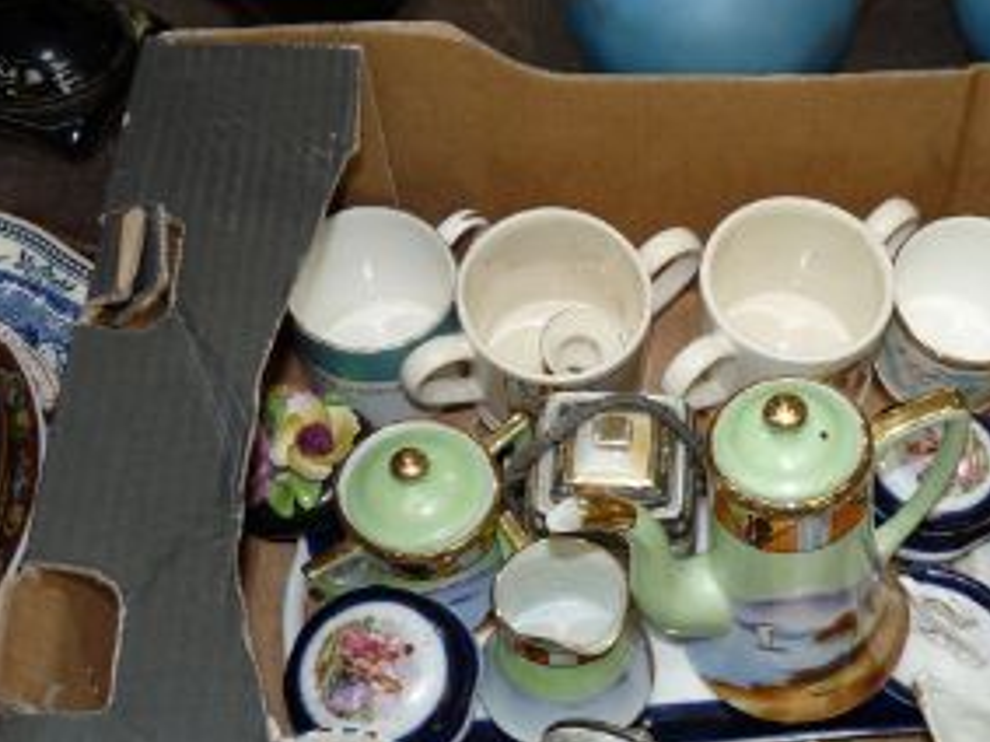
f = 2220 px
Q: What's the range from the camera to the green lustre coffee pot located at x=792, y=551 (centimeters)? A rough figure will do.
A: Roughly 92 cm.
